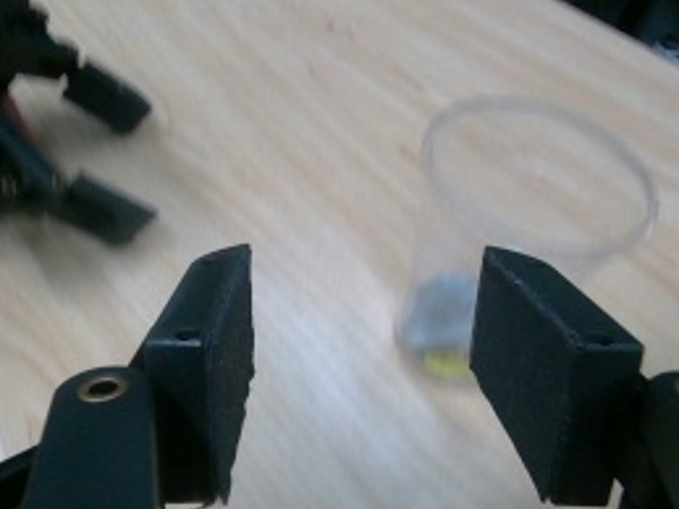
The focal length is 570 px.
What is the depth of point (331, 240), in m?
0.274
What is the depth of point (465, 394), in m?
0.225
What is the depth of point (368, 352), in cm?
23.4
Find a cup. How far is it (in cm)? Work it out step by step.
Location: (538, 182)
Edge pixels: (407, 282), (600, 129)
Apparent size = √((600 − 407)² + (282 − 129)²) = 246 px
Physical size ≈ 7.9 cm
Distance = focal length × physical size / apparent size = 570 × 7.9 / 246 = 18.3 cm
